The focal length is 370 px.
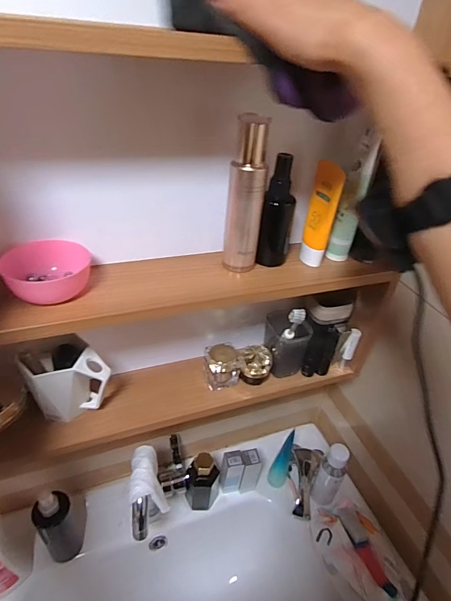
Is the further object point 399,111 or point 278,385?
point 278,385

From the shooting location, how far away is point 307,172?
0.495m

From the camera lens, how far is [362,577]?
63.5 centimetres

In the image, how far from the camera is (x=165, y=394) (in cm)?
57.5

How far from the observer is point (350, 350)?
605 mm

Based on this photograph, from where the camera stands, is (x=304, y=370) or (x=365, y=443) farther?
(x=365, y=443)

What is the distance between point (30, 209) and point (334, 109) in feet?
1.034

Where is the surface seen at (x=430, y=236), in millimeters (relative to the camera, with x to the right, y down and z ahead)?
(136, -43, 249)

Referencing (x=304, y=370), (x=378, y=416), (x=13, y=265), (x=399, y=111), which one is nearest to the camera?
(x=399, y=111)

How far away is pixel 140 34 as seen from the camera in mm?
261

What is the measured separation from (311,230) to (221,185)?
0.131 meters

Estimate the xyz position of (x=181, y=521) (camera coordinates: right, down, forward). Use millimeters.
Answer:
(-88, 440, 745)

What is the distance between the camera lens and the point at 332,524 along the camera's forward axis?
70.7 cm

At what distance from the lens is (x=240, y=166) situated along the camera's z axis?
0.407 m

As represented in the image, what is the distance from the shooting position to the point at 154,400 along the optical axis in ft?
1.858

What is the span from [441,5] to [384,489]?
766 mm

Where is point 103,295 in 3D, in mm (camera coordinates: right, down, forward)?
(-141, -6, 431)

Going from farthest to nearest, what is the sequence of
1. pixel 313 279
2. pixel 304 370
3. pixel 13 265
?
pixel 304 370 > pixel 313 279 > pixel 13 265

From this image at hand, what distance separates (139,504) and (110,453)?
220mm

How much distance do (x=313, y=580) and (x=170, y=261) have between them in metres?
0.672

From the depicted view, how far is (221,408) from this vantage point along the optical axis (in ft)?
1.880

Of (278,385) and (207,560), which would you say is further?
(207,560)

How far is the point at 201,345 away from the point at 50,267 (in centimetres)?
28.6
